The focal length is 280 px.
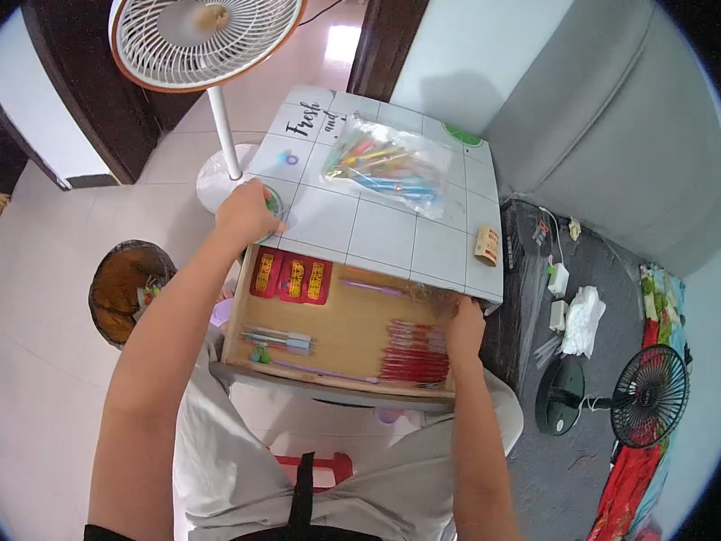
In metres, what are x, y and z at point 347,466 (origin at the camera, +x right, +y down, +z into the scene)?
(-0.027, 0.549, 0.637)

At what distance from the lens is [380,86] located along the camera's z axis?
1.631 ft

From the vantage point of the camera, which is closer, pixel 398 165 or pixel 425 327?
pixel 398 165

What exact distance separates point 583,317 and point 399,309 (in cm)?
42.4

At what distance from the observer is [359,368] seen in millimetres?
493

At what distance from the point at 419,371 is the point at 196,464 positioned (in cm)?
41.9

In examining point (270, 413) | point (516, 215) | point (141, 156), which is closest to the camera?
point (516, 215)

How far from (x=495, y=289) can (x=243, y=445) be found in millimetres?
487

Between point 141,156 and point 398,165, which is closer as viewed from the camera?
point 398,165

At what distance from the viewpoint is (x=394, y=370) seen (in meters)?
0.491

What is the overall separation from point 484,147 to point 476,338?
44.2cm

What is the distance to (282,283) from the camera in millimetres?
488

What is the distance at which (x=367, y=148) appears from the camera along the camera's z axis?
0.464 metres

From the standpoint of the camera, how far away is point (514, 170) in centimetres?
51.5

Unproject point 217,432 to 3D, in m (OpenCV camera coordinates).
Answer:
(-0.194, 0.225, 0.298)

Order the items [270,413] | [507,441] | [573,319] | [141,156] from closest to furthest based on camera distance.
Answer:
[507,441], [573,319], [270,413], [141,156]

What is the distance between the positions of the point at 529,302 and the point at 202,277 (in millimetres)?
540

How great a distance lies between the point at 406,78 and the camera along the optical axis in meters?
0.516

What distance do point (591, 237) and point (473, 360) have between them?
56.7cm

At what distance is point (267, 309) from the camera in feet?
1.556

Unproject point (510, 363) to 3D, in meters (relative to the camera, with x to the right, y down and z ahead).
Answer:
(0.300, 0.180, 0.466)

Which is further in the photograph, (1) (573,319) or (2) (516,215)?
(2) (516,215)

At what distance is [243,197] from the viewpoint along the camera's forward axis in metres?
0.311
